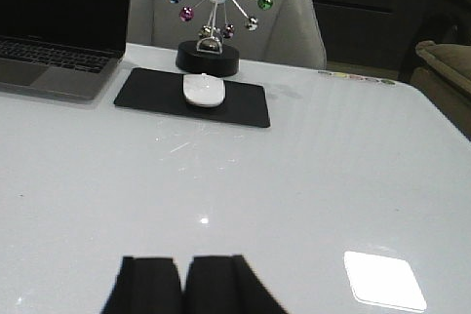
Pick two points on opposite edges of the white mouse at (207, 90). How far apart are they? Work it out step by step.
Physical size: about 5.7 cm
Edge pixels: (183, 90), (224, 90)
Size in the image = 224 - 183 = 41 px
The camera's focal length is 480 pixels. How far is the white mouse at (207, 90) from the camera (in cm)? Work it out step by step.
Depth = focal length * physical size / size in the image = 480 * 5.7 / 41 = 66.7 cm
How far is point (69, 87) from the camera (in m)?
0.642
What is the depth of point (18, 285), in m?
0.337
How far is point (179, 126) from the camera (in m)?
0.598
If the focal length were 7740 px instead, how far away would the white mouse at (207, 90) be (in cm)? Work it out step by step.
Depth = focal length * physical size / size in the image = 7740 * 5.7 / 41 = 1076.0 cm
